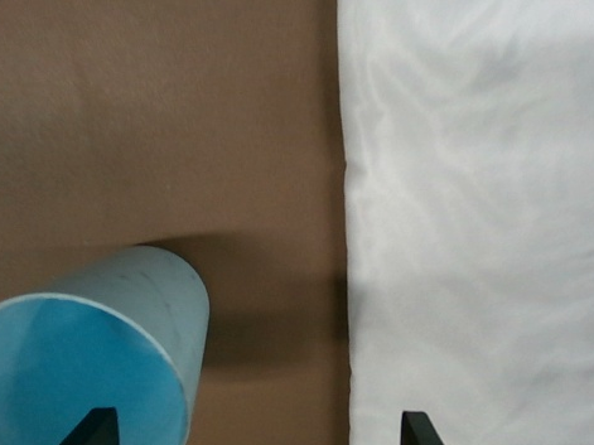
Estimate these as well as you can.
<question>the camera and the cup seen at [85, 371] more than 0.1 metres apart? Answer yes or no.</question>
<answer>Yes</answer>
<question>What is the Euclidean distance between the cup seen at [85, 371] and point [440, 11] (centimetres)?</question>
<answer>19.7 centimetres</answer>
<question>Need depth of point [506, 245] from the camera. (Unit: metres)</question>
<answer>0.207 metres</answer>
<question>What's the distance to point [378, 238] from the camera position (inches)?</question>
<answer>8.1 inches</answer>
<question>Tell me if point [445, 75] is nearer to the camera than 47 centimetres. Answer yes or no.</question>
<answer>Yes</answer>
